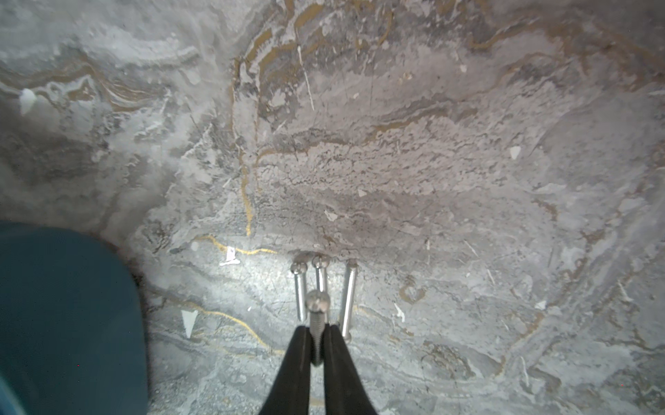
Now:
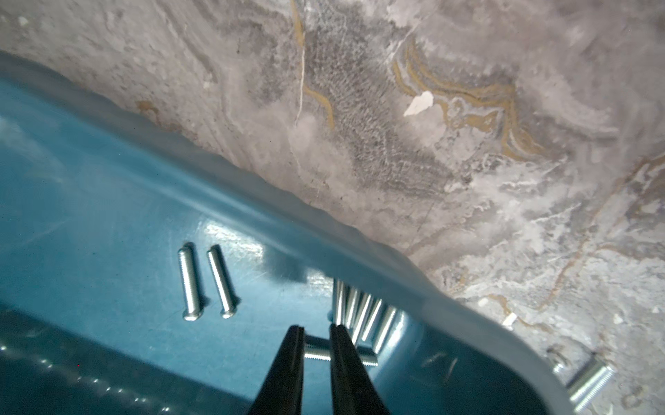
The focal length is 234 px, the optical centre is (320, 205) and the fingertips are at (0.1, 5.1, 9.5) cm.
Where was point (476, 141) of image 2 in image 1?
[88, 110]
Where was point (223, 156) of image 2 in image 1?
out of view
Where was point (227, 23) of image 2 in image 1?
out of view
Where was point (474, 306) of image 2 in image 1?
[189, 252]
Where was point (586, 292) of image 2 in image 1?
[279, 201]
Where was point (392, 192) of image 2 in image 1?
[56, 180]
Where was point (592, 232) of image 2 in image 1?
[241, 144]
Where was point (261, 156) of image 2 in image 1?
out of view
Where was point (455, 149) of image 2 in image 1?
[77, 124]
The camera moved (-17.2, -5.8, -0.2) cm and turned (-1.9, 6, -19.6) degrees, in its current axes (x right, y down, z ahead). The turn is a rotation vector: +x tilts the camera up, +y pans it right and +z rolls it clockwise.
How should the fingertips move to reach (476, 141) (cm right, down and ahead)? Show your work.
Same point in image 1: (88, 110)
Lens distortion: small
With the camera's turn undone = (88, 110) rotated by (1.9, -6, 19.6) degrees = (84, 2)
Shift in x = 84 - 476 = -392 px
Pixels from centre = 84 - 320 = -236 px
Depth = (focal length · move right - pixels from centre · move ahead) / shift = (234 · (-17.2) - (-236) · (-0.2)) / (-392) = (-4024.8 - 47.2) / (-392) = -4072 / (-392) = 10.4 cm
Right of the camera ≈ 7.0 cm
Down from the camera ≈ -2.7 cm
Offset = (right, down, depth) - fingertips = (7.0, -2.7, 10.4) - (0.1, 5.1, 9.5) = (6.9, -7.8, 0.9) cm
Between the fingers? no
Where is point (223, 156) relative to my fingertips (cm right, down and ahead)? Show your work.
Same point in image 1: out of view, so can't triangulate
Depth by eye ≈ 10.5 cm
Right of the camera ≈ -4.4 cm
Down from the camera ≈ -2.0 cm
Offset = (right, down, depth) - fingertips = (-4.4, -2.0, 10.5) - (0.1, 5.1, 9.5) = (-4.5, -7.1, 1.0) cm
Between the fingers? no
